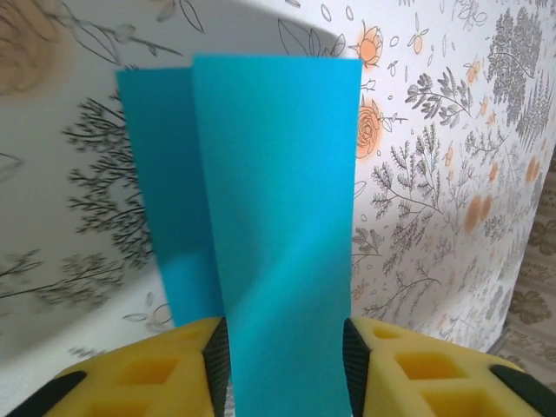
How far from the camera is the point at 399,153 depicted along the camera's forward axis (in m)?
0.202

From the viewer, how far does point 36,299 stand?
8.9 cm

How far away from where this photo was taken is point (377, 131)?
18.1 centimetres

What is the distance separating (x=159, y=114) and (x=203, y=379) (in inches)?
2.71

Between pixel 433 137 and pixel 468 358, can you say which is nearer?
pixel 468 358

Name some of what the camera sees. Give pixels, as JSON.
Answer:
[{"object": "sheet", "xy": [278, 174]}]

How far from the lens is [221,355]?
0.277 feet

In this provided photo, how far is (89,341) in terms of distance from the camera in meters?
0.101

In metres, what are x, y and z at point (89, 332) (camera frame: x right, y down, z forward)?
(-0.057, 0.037, 0.100)

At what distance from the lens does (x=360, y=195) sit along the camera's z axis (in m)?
0.184

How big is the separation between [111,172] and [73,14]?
3.9 centimetres

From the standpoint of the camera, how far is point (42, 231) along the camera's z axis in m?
0.086

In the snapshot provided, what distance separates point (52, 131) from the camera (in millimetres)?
82

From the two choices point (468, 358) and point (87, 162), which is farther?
point (87, 162)

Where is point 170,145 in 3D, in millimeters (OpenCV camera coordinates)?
(-32, -18, 97)

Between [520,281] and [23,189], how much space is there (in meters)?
0.789

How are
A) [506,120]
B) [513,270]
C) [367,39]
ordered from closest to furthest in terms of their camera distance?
[367,39] → [506,120] → [513,270]

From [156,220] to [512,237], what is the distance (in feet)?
1.770
